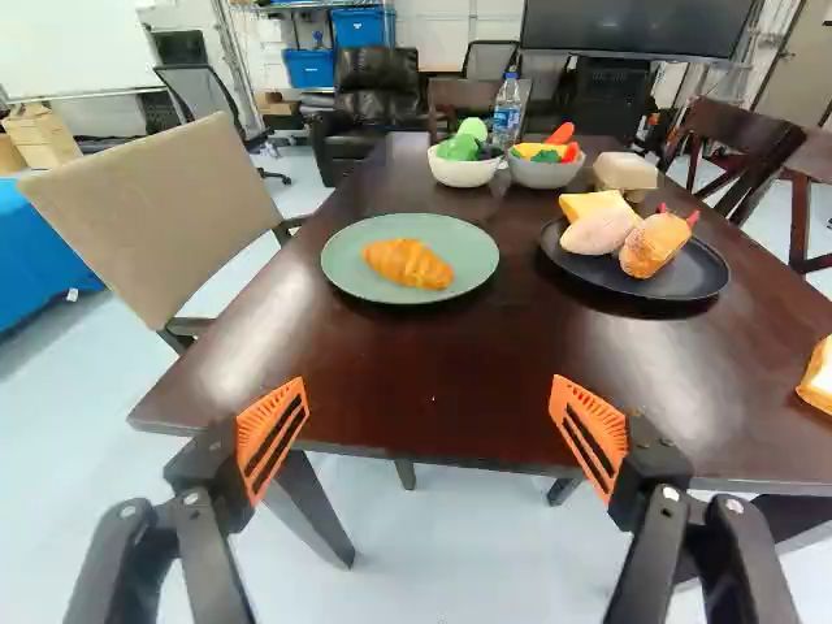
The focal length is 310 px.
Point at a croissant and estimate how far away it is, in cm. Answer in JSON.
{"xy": [403, 260], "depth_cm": 40.0}
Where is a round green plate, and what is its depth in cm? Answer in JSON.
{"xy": [458, 241], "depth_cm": 49.5}
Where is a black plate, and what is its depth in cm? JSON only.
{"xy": [697, 273], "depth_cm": 43.3}
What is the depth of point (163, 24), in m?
3.01
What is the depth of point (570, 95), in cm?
278.9
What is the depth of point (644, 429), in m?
0.12
